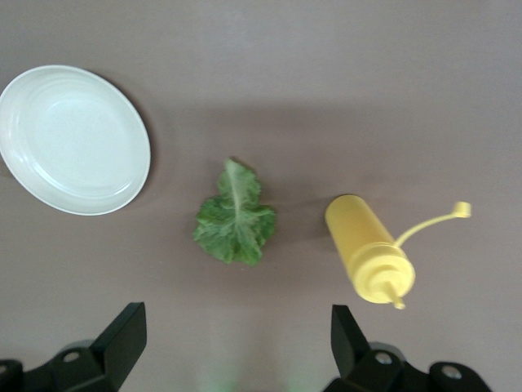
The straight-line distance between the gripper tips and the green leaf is 30.3 centimeters.
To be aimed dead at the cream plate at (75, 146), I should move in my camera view up.
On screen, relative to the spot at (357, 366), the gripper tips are higher.
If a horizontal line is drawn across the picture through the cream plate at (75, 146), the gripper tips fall below it.
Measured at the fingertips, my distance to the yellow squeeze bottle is 19.9 centimeters.
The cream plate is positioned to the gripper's left.
